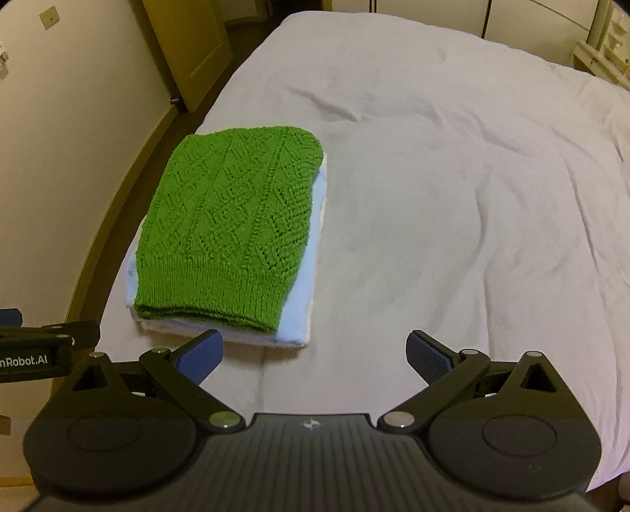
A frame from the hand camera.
Prompt: Depth reading at point (561, 282)?
A. 365 millimetres
B. 746 millimetres
Response: A

Prompt: Report the point-to-point distance between point (496, 60) and point (457, 265).
A. 1564 millimetres
B. 836 millimetres
Response: B

Prompt: If you measured from the camera, would point (457, 265) or point (221, 232) be closer?
A. point (457, 265)
B. point (221, 232)
Response: B

Prompt: Please verify whether the lens is less than 480 millimetres from point (292, 149).
A. No
B. Yes
Response: B

Prompt: How far away from the viewer does point (145, 271) sit?
A. 131 millimetres
B. 277 millimetres
C. 62 millimetres
Response: B

Prompt: Quick check: how far is point (561, 282) from point (221, 232)?
A. 530 millimetres
B. 260 millimetres
C. 182 millimetres
D. 371 millimetres
Response: A

Prompt: Need depth of point (247, 288) from the camera.
A. 520 millimetres
B. 974 millimetres
C. 277 millimetres
D. 148 millimetres
Response: C

Prompt: How far off is point (496, 60) from whoever took this picture?
A. 1002 millimetres
B. 647 millimetres
C. 1551 millimetres
Response: B

